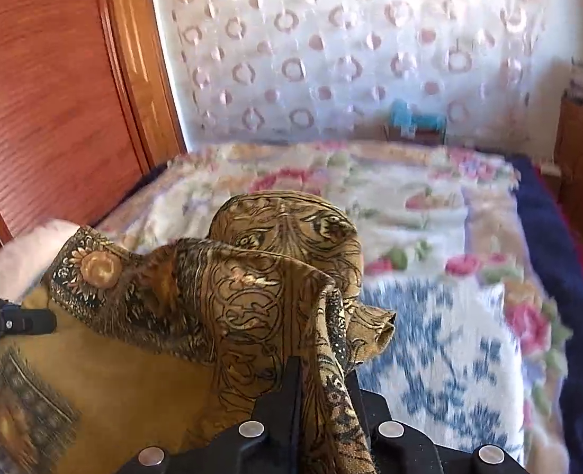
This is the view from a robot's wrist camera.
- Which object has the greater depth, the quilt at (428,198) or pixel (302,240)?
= quilt at (428,198)
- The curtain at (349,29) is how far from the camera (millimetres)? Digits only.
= 1494
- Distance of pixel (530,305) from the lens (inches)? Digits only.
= 19.6
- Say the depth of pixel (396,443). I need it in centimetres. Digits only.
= 6.5
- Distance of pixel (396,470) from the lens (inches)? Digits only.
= 2.3
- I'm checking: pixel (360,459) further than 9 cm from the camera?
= no
